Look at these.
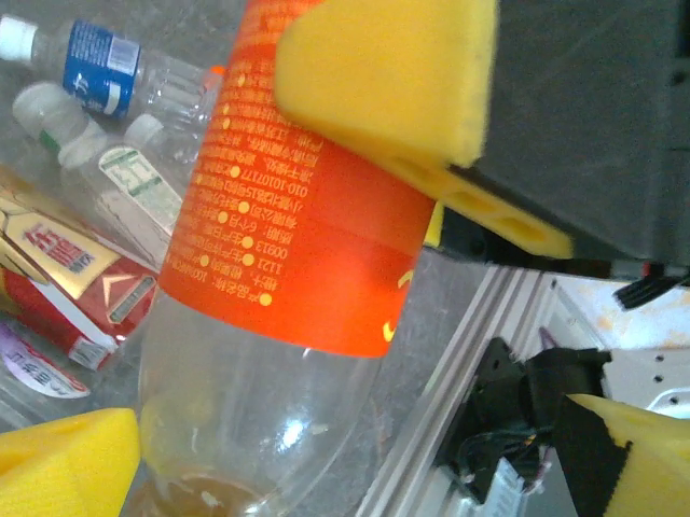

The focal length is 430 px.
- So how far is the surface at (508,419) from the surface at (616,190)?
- Looks like 41.4 cm.
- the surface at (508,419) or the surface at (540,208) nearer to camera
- Closer: the surface at (540,208)
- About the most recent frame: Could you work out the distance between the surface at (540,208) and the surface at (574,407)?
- Just about 4.5 cm.
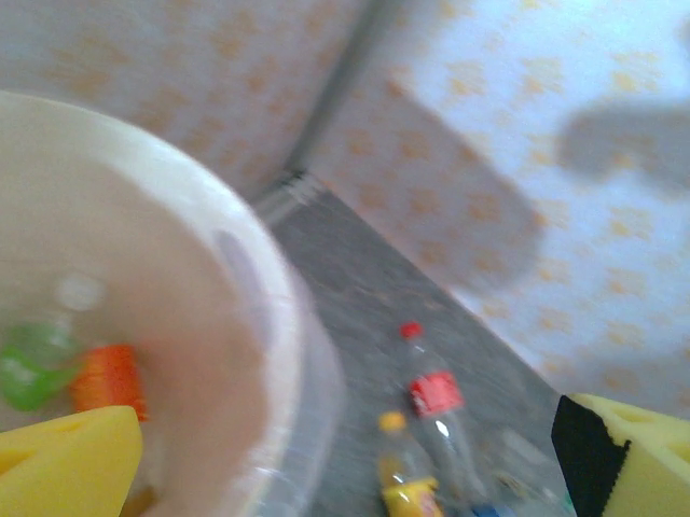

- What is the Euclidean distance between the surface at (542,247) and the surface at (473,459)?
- Just about 31.6 cm.
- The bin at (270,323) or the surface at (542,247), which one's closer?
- The bin at (270,323) sits closer.
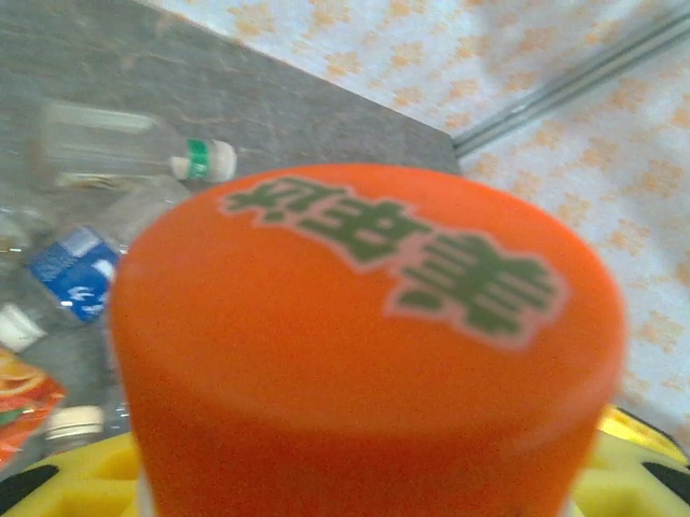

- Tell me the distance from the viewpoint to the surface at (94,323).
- Its depth is about 33.5 cm.
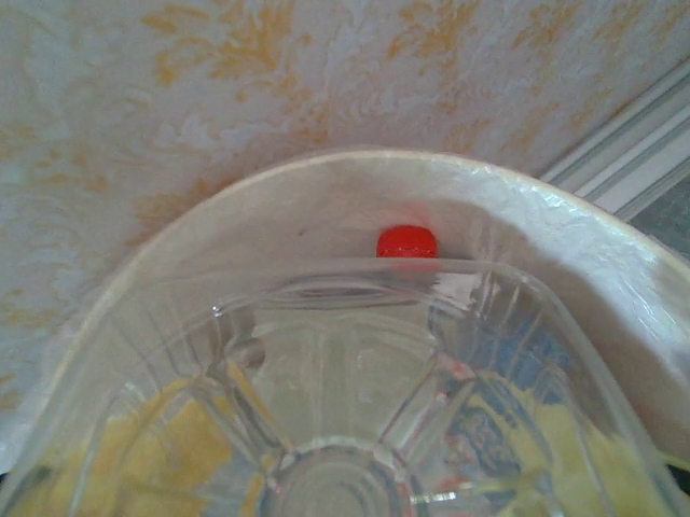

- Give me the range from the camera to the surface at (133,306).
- Roughly 17.1 cm from the viewpoint.
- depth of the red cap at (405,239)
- 20.6 cm or so.
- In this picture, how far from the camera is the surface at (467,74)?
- Roughly 22.0 cm from the viewpoint.
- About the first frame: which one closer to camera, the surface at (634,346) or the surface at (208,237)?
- Pretty sure it's the surface at (208,237).
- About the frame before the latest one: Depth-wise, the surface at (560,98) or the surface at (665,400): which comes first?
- I'd say the surface at (665,400).
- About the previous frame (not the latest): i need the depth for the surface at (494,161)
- The depth is 81.5 cm.
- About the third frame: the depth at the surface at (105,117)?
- The depth is 33.7 cm.
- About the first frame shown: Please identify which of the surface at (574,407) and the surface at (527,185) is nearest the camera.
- The surface at (527,185) is nearer the lens.
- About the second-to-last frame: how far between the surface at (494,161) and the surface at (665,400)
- Roughly 47.6 cm.
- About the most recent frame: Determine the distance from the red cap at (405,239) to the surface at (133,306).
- Around 12.4 cm.
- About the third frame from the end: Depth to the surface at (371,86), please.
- Close to 63.3 cm.
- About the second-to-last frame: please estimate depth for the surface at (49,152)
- It's roughly 30.3 cm from the lens.
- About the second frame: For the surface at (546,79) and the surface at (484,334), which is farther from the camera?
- the surface at (484,334)
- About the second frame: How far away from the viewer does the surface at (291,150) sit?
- Estimated at 73.5 cm.
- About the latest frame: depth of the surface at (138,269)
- Around 16.6 cm.
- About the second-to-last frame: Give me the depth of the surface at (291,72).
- Roughly 57.7 cm from the viewpoint.
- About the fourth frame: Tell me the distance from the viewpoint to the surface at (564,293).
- Looks like 17.9 cm.
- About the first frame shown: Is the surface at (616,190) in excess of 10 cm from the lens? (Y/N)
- N
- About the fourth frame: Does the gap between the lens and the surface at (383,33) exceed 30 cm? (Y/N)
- N
